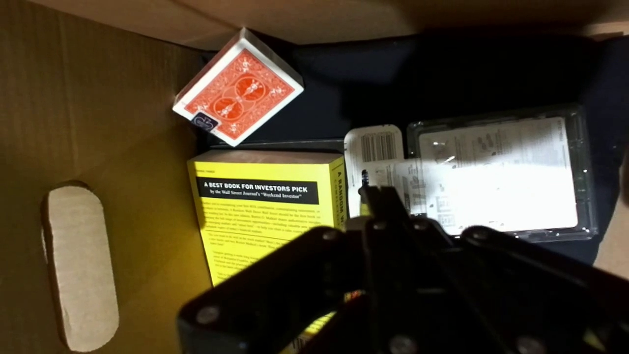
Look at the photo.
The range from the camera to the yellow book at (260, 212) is 31.4 centimetres.
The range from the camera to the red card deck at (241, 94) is 29.8 centimetres.
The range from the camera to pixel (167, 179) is 30.2 centimetres.
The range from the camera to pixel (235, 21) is 25.8 centimetres.
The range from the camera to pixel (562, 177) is 27.6 centimetres.
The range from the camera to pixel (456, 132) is 28.9 centimetres.
